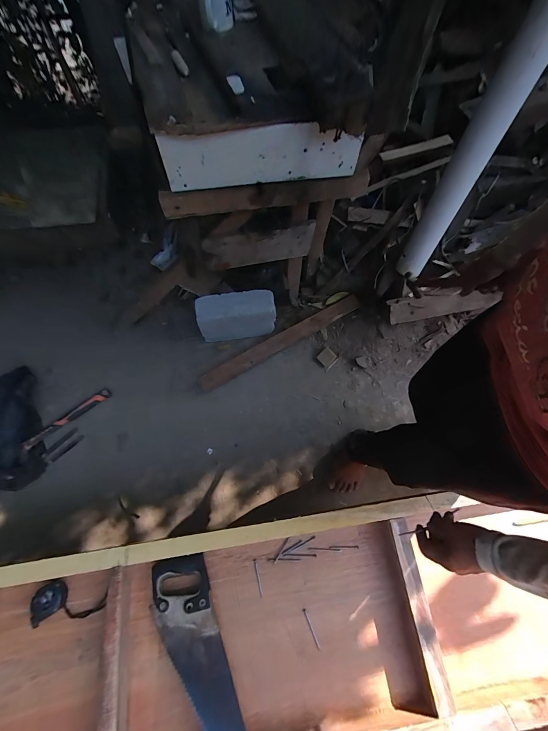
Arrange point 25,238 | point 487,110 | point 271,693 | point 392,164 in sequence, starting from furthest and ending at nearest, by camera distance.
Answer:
1. point 25,238
2. point 392,164
3. point 487,110
4. point 271,693

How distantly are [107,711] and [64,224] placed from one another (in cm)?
146.6

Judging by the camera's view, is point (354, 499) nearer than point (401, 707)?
No

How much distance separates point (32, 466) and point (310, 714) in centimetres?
106.9

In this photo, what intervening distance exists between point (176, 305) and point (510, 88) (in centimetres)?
120.7

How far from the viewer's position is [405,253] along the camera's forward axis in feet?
3.420

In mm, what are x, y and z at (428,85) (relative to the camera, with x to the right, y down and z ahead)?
(529, -957, 1057)

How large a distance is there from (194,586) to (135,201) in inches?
55.42

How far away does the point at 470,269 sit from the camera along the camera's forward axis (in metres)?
0.659

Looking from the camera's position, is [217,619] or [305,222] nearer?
[217,619]

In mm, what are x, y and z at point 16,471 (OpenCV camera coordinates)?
(-870, 359, 1043)

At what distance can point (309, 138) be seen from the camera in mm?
659

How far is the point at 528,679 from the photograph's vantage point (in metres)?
0.625

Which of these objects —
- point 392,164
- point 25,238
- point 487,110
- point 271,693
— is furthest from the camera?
point 25,238

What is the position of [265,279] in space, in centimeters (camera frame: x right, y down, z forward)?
(-3.7, -37.6, 135.3)

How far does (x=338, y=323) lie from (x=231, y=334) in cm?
43.3

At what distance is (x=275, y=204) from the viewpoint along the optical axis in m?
0.794

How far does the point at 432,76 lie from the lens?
1.084 m

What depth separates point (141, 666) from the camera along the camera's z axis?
0.626 metres

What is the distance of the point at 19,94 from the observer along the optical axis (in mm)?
1476

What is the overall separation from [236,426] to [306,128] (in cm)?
91.2

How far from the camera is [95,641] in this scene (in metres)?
0.642

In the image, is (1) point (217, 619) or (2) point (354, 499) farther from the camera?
(2) point (354, 499)
